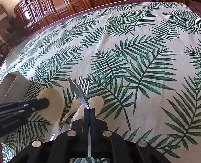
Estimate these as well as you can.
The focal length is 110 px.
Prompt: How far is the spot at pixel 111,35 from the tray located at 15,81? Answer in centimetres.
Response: 28 cm

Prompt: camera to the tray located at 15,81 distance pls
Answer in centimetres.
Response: 22 cm

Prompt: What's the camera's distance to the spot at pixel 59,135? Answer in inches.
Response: 3 in

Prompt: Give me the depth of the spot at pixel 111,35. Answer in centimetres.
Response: 28 cm

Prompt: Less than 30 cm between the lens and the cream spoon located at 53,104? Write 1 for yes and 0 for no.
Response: 1

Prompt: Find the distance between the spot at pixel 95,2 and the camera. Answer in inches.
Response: 38 in

